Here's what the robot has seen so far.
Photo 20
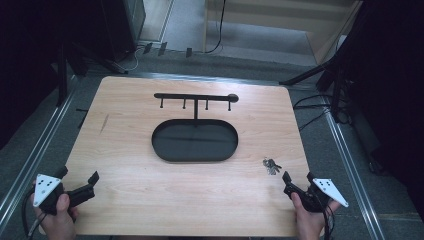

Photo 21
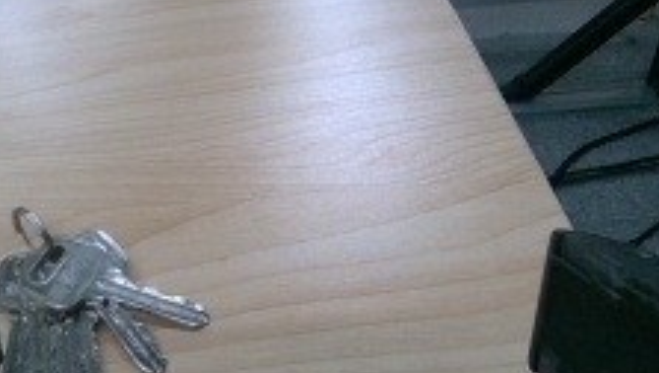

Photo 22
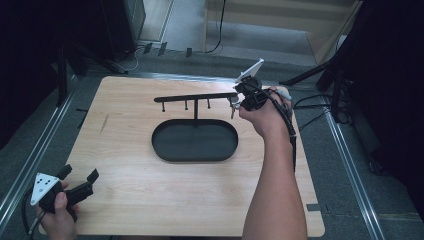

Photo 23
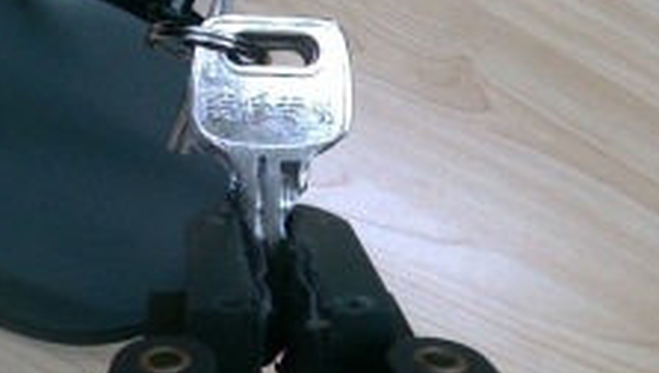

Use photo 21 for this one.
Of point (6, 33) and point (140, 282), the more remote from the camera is point (6, 33).
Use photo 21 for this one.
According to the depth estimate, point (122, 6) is 32.3 cm from the camera.
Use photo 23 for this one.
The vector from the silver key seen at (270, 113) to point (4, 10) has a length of 21.2 cm.
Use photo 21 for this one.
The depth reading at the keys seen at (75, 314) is 16.2 cm.
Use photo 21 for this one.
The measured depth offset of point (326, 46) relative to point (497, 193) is 7.8 cm.
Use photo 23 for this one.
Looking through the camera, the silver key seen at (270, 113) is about 11.4 cm away.
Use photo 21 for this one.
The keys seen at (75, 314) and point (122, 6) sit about 20.9 cm from each other.
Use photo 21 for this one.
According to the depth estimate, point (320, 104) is 24.0 cm from the camera.
